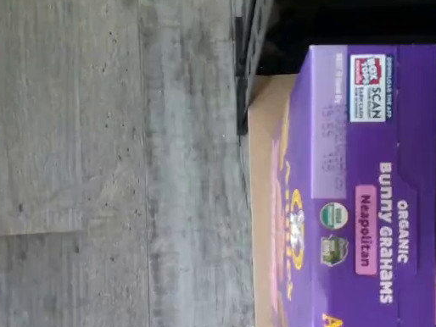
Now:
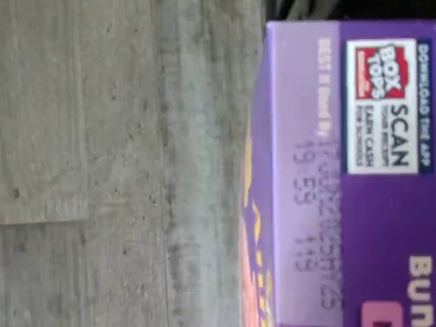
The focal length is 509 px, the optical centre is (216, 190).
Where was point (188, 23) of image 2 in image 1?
[171, 63]
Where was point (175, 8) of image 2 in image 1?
[159, 51]
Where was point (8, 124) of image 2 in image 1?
[16, 147]
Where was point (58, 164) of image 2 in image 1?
[57, 182]
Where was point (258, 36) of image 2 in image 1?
[230, 73]
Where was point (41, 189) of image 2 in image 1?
[41, 203]
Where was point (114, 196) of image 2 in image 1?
[104, 209]
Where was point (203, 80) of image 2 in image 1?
[182, 111]
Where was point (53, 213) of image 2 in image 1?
[52, 224]
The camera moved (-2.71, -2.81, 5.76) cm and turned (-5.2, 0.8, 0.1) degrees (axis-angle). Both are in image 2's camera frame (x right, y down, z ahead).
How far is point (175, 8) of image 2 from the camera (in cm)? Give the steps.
In image 1: (159, 51)
Lens distortion: small
With the camera's turn undone = (159, 51) rotated by (5.2, -0.8, -0.1) degrees = (150, 0)
Shift in x = 150 - 175 = -25 px
Pixels from centre = 150 - 216 = -66 px
Depth = (focal length * move right - pixels from centre * move ahead) / shift = (509 * (-2.71) - (-66) * 5.76) / (-25) = (-1379.39 - (-380.16)) / (-25) = -999.23 / (-25) = 40.0 cm
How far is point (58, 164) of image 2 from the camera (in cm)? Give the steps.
In image 1: (57, 182)
Lens distortion: small
With the camera's turn undone = (57, 182) rotated by (5.2, -0.8, -0.1) degrees = (48, 136)
Shift in y = 136 - 164 = -28 px
Pixels from centre = 136 - 190 = -54 px
Depth = (focal length * move down - pixels from centre * move ahead) / shift = (509 * (-2.81) - (-54) * 5.76) / (-28) = (-1430.29 - (-311.04)) / (-28) = -1119.25 / (-28) = 40.0 cm
